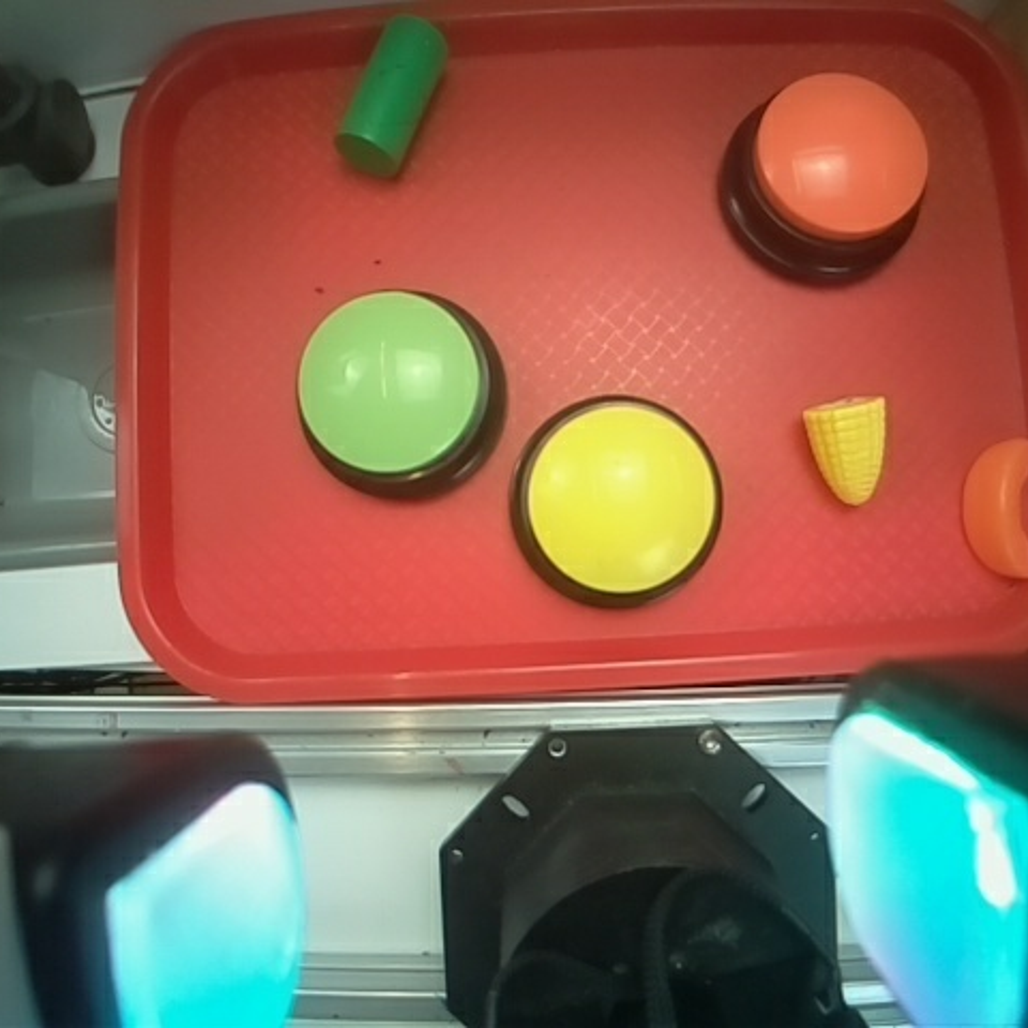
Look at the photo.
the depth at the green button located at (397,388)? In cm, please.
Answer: roughly 28.3 cm
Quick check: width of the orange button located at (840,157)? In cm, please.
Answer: roughly 7.5 cm
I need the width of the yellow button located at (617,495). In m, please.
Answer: roughly 0.085 m
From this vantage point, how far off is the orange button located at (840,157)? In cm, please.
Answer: roughly 28.3 cm
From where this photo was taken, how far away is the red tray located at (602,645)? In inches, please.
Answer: roughly 12.0 in
